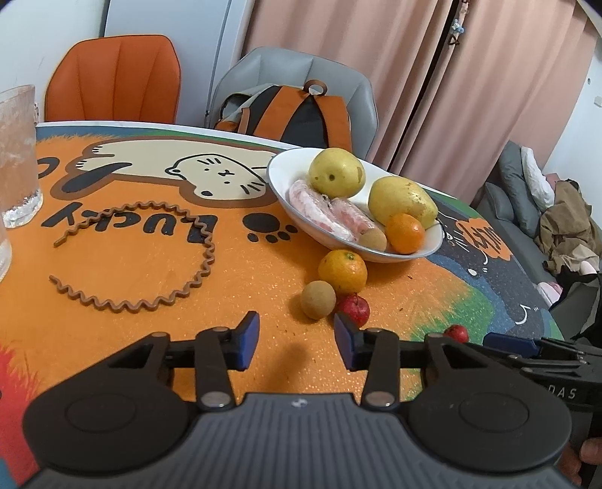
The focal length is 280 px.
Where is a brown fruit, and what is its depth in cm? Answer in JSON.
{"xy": [318, 299], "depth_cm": 19.7}
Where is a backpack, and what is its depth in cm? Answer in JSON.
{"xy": [297, 109], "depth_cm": 66.5}
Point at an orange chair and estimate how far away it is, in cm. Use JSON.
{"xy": [113, 79], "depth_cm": 65.2}
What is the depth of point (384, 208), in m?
0.294
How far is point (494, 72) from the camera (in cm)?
115.0
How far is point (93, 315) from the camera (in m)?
0.151
